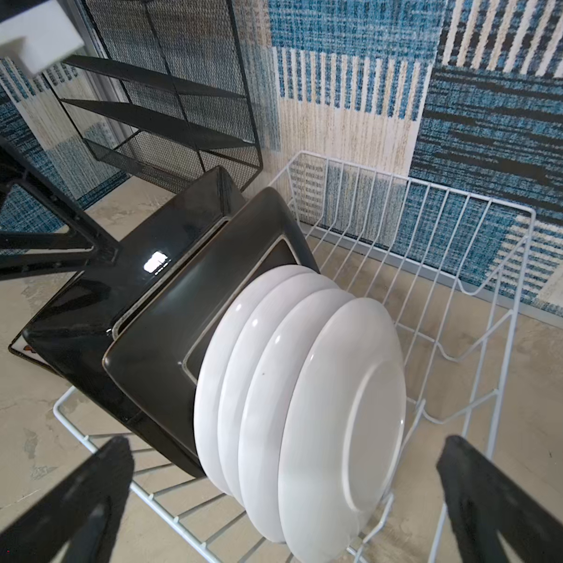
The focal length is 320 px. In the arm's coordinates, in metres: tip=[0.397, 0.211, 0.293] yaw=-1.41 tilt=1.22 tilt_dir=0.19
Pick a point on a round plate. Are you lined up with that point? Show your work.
Round plate: pixel (293, 338)
Where the gripper would land if lowered vertically: (303, 532)
Gap right in the image: about -0.001 m
Gap up in the image: about 0.096 m
Image right, in the arm's axes = (cos(yaw), sin(yaw)) = (cos(-1.41), sin(-1.41)) = (0.160, -0.987)
Image up, in the arm's axes = (-sin(yaw), cos(yaw)) = (0.987, 0.160)
Move = gap right * image right + gap up * image up = -0.001 * (0.160, -0.987) + 0.096 * (0.987, 0.160) = (0.095, 0.016) m
Target = tip + move = (0.397, 0.211) + (0.095, 0.016) = (0.492, 0.227) m
Distance to move = sqrt(0.095^2 + 0.016^2) = 0.096 m
Lined up (within 0.02 m)? 0.096 >= 0.02, so no
